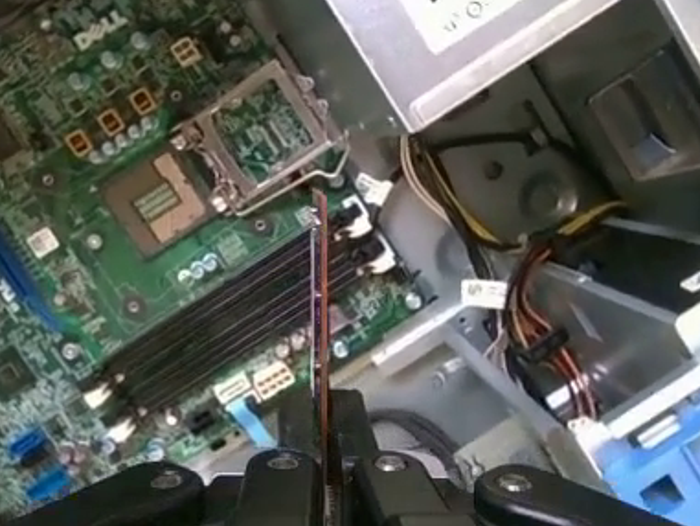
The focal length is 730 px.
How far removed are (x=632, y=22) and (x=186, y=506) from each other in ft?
0.709

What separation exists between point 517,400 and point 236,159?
0.171 meters

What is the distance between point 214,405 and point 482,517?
27.4cm

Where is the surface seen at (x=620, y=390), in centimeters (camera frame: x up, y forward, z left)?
(-5.6, 34.2, -11.9)

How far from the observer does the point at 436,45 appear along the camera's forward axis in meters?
0.213

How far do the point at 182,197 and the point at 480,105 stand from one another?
0.157 metres

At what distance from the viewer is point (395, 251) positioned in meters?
0.370

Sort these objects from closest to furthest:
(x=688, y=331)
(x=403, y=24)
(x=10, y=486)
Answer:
(x=403, y=24), (x=688, y=331), (x=10, y=486)

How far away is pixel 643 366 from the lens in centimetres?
28.9

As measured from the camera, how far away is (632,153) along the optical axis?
23.0 cm

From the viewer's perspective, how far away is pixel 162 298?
35.7cm

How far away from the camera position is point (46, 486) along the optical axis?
1.179 feet

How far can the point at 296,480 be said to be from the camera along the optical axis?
0.374 feet

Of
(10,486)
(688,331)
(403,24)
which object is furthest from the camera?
(10,486)

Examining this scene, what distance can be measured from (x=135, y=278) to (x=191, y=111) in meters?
0.087

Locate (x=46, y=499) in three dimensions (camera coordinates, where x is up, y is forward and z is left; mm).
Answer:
(-120, 361, 154)

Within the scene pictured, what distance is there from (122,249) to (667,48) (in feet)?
0.819

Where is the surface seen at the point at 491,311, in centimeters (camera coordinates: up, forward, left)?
(-2.4, 37.4, -6.9)

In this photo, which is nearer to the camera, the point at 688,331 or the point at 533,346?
the point at 688,331

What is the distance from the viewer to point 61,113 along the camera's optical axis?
0.336m

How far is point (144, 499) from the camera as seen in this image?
0.340 feet

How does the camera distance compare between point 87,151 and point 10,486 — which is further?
point 10,486
